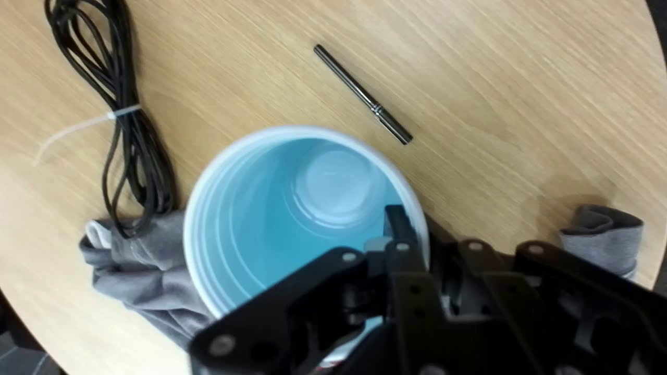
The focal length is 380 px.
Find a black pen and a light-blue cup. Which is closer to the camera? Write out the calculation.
Black pen: at (383, 116), depth ≈ 38.6 cm
Light-blue cup: at (253, 212), depth ≈ 21.4 cm
Depths: 21.4 < 38.6
Answer: light-blue cup
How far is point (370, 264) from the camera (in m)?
0.126
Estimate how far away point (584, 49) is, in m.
0.334
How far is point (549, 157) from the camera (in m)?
0.367
